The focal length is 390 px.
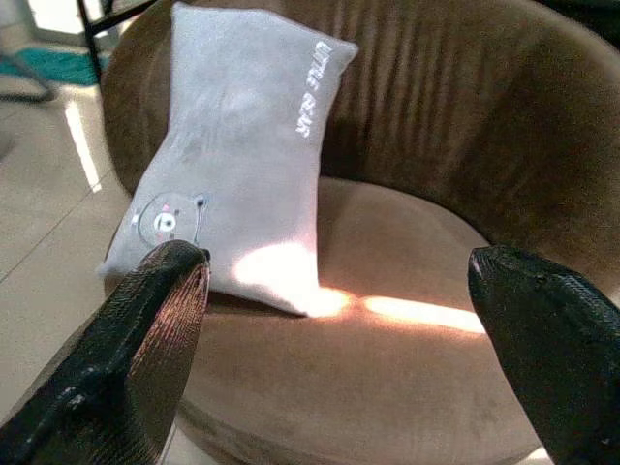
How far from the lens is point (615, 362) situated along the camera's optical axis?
59 millimetres

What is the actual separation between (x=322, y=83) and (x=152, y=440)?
0.55 metres

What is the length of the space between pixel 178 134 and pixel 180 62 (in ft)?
0.39

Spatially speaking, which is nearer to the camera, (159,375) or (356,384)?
(159,375)

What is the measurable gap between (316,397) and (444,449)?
0.16 metres

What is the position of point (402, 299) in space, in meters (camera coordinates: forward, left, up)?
(0.549, -0.131, -0.099)

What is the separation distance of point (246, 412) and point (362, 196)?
1.458 feet

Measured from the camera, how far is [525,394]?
8.2 cm

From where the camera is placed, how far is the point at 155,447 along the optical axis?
0.237ft

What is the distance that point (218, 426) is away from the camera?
47.7 cm

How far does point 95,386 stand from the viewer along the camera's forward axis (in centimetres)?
5.5

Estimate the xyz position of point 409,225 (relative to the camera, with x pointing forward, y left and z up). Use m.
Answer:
(0.700, -0.179, 0.006)

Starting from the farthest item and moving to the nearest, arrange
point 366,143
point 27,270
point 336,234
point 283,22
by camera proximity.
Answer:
point 27,270 > point 366,143 > point 336,234 > point 283,22

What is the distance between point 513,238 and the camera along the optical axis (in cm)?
65.9

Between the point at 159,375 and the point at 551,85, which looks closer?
the point at 159,375

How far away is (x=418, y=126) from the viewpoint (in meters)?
0.72

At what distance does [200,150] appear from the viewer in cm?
47.0

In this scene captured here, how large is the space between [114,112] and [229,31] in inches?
8.32

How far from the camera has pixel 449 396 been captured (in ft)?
1.55

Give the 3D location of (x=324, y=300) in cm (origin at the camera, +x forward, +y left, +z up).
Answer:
(52.3, -2.1, -9.6)

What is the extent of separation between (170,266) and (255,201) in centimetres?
38.9

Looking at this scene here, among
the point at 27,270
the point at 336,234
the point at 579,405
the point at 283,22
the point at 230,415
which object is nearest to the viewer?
the point at 579,405

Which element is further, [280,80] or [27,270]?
[27,270]
